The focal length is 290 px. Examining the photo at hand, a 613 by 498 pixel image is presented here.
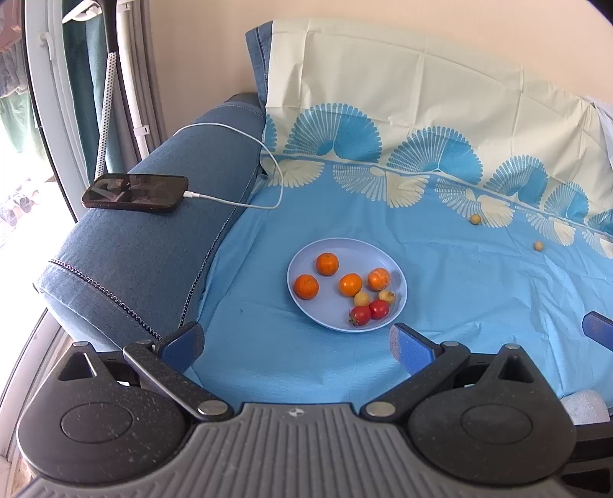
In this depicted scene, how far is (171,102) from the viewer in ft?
2.88

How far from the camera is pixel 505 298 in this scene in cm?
44.3

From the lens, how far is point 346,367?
35.3 cm

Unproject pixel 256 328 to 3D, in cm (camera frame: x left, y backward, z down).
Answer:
(6.0, -39.8, 10.2)

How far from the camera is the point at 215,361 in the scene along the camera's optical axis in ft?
1.17

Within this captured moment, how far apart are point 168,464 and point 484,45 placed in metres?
0.92

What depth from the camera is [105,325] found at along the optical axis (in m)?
0.24

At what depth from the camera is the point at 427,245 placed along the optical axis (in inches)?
21.33

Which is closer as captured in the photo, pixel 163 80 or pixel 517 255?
pixel 517 255

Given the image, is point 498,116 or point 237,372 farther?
point 498,116

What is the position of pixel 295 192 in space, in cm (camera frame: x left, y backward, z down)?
(0.6, -65.8, -15.2)

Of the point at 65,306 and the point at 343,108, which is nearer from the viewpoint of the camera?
the point at 65,306

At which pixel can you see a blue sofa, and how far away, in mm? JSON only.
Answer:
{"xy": [145, 253], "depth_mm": 310}

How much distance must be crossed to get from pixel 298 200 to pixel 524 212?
2.200ft

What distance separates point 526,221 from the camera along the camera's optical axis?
2.038ft

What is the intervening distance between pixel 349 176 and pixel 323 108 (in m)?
0.19

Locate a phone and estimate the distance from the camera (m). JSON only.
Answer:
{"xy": [135, 192], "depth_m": 0.344}

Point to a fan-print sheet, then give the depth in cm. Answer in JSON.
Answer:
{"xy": [440, 268], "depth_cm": 49.8}

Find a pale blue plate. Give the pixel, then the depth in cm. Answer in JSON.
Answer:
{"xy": [306, 264], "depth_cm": 47.8}

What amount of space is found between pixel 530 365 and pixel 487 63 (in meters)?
0.82

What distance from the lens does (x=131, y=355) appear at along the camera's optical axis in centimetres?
7.7
